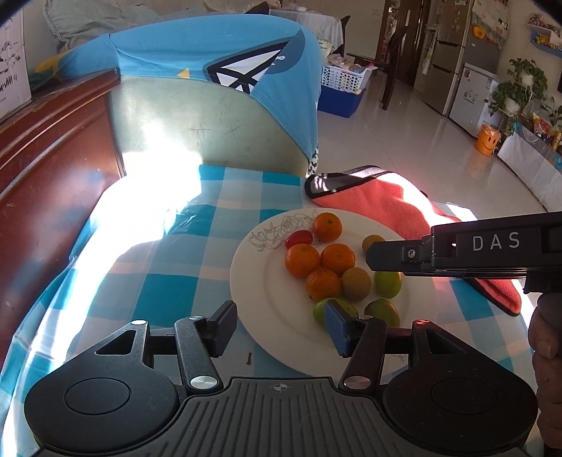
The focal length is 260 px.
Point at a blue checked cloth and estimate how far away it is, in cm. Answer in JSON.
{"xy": [169, 267], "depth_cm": 24.8}
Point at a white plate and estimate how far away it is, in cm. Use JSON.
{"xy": [260, 281], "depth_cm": 23.6}
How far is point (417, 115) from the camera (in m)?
2.043
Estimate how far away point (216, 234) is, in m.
0.288
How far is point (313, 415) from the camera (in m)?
0.048
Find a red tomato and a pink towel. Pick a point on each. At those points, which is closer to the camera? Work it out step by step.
Red tomato: at (299, 238), depth ≈ 26.3 cm
Pink towel: at (379, 200), depth ≈ 33.3 cm
Depths: 26.3 < 33.3
Answer: red tomato
